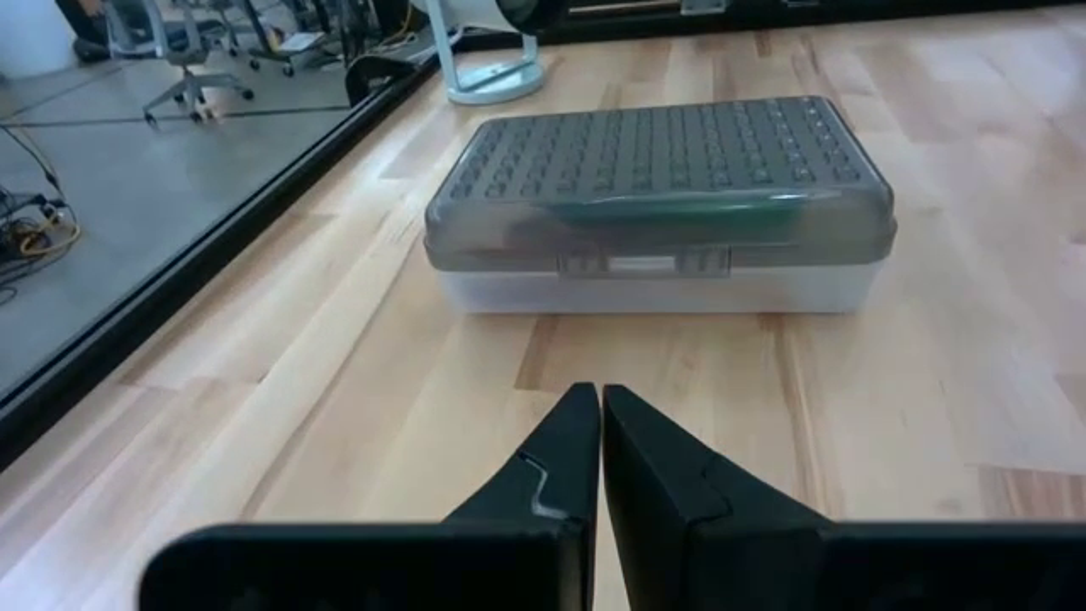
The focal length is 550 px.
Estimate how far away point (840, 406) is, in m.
0.201
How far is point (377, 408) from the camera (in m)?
0.228
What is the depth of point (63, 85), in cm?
339.3
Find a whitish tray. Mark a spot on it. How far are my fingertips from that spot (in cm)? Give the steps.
Where the fingertips would meet: pixel (598, 407), depth ~ 11.0 cm
Whitish tray: pixel (660, 292), depth ~ 24.2 cm
Ahead = object depth - fingertip depth = 24.2 - 11.0 = 13.2 cm
Right of the fingertips ~ 4.0 cm
Down from the fingertips ~ -2.7 cm
Straight-line distance = sqrt(ahead**2 + right**2 + down**2) = sqrt(13.2**2 + 4.0**2 + (-2.7)**2) = 14.1 cm
